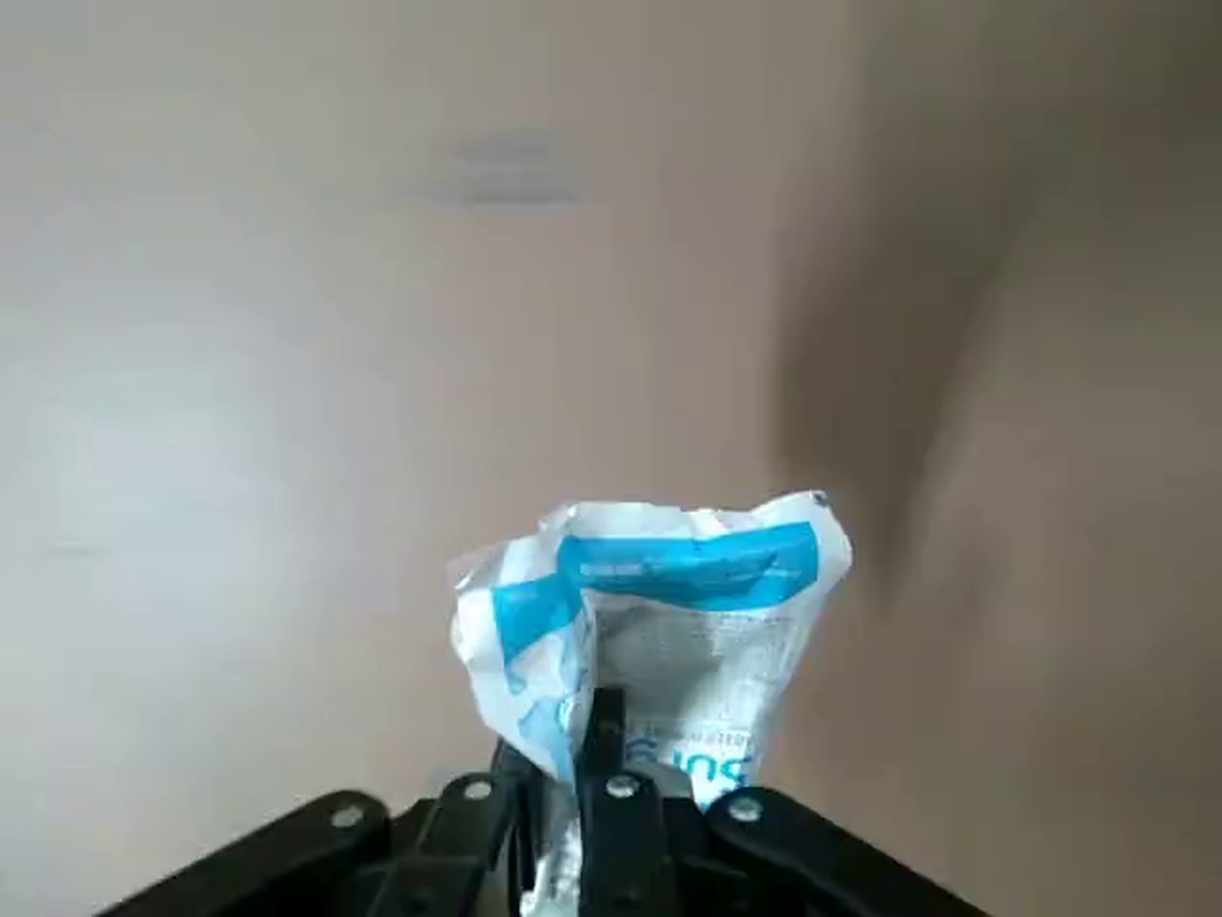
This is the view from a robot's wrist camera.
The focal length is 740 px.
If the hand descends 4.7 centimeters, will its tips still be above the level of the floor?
yes
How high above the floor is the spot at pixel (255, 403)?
~0.0 centimeters
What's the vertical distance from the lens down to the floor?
~21.3 centimeters
